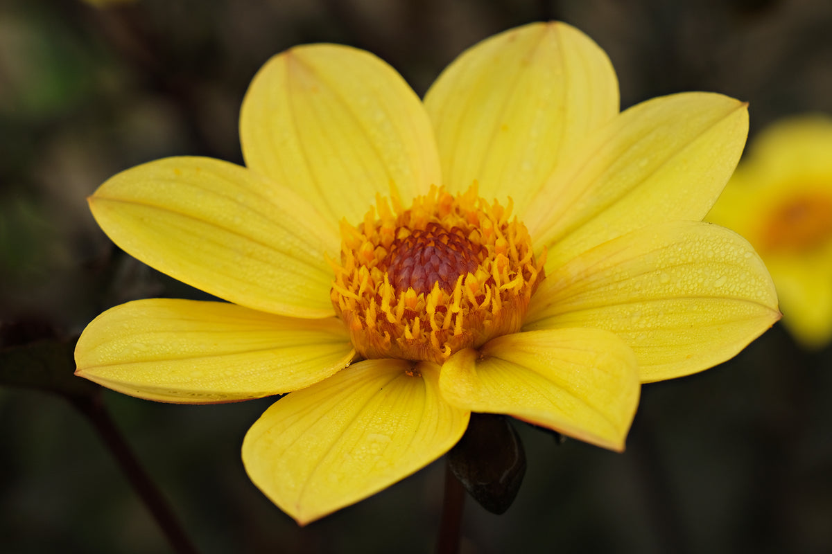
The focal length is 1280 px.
Measured end to end, the yellow petal at 207,350 is approximately 3.3 cm.
The distance between the lens and the yellow dahlia flower at 430,262 is 15.9 cm.
Side to side, the width of the orange disc floret at 433,275 is about 2.6 cm.
By my estimate, the orange disc floret at 433,275 is 15.8 cm from the camera.
From the viewpoint of this photo, the yellow petal at 207,350 is 15.5 cm away.
